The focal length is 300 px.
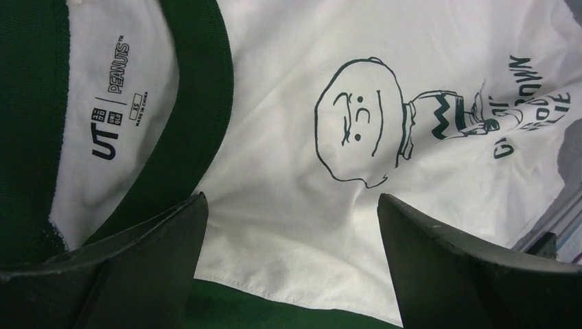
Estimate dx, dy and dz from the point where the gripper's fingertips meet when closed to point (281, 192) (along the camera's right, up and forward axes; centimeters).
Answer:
(-0.7, 0.2, 2.5)

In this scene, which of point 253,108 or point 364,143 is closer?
point 253,108

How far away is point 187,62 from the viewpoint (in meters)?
0.14

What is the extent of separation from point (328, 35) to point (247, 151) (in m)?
0.10

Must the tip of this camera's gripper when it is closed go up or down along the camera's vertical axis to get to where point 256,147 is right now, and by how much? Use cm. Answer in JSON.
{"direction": "up", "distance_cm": 2.9}

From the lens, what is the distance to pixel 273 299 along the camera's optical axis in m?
0.17

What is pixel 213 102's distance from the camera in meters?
0.15

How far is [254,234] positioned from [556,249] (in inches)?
23.47

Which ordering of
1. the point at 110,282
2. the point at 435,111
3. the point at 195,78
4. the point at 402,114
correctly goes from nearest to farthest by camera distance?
1. the point at 110,282
2. the point at 195,78
3. the point at 402,114
4. the point at 435,111

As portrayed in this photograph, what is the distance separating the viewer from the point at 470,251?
0.259ft

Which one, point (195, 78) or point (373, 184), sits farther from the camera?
point (373, 184)

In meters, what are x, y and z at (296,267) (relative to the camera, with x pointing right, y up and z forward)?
(0.000, -0.060, 0.174)

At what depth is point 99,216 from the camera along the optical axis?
0.13 meters

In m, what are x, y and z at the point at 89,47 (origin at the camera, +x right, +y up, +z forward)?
(-0.084, 0.048, 0.120)

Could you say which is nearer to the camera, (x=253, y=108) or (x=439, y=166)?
(x=253, y=108)

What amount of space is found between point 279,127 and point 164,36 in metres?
0.07

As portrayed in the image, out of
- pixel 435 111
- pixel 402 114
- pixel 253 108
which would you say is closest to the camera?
pixel 253 108

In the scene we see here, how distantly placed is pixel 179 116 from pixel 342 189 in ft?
0.38

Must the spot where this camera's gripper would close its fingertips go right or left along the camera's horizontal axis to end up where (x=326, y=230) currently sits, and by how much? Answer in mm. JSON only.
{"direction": "right", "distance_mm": 21}

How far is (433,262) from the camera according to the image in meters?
0.09

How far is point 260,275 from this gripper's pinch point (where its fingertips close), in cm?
4.8

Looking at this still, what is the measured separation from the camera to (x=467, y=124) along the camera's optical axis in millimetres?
292

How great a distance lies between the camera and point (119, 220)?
12.7 centimetres

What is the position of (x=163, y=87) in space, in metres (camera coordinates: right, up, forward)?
(-0.062, 0.036, 0.137)

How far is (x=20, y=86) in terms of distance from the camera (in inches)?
4.25

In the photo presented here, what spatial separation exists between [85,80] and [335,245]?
0.16 meters

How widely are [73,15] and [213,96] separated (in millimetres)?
62
